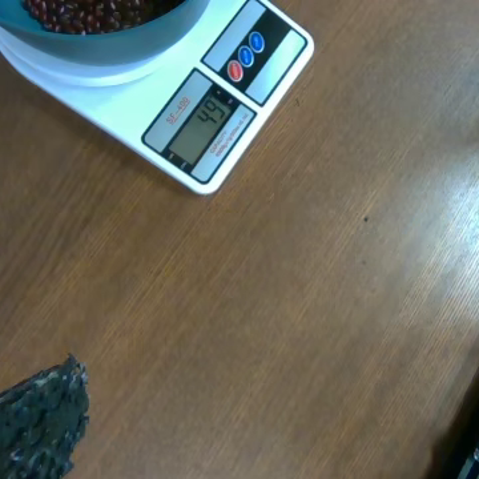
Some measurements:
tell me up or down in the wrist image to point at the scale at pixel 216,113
up
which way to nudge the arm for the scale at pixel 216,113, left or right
left
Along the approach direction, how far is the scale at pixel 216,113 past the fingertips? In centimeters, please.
25.3 centimeters
